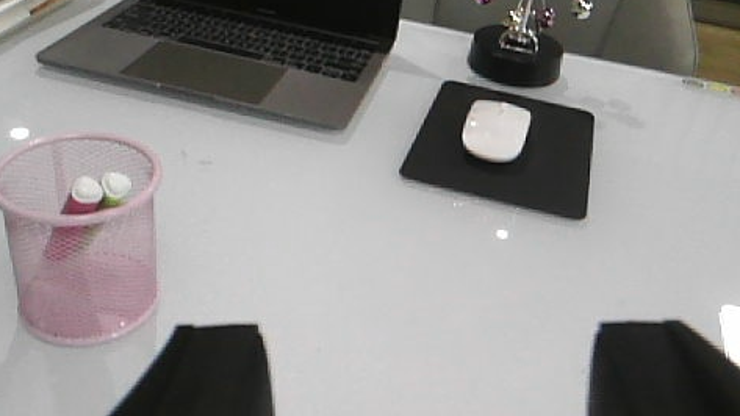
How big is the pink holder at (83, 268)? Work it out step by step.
Actual size: about 12.4 cm
Edges: (74, 135), (74, 343)
Size in pixels = 343 - 135 = 208 px
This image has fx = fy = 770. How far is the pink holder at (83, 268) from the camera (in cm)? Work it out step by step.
Distance from the camera = focal length * actual size / size in pixels = 770 * 12.4 / 208 = 45.9 cm
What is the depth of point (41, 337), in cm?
45.9
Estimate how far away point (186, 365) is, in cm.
10.2
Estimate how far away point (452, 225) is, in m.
0.613
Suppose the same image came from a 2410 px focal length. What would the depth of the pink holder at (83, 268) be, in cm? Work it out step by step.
Distance from the camera = focal length * actual size / size in pixels = 2410 * 12.4 / 208 = 143.7 cm
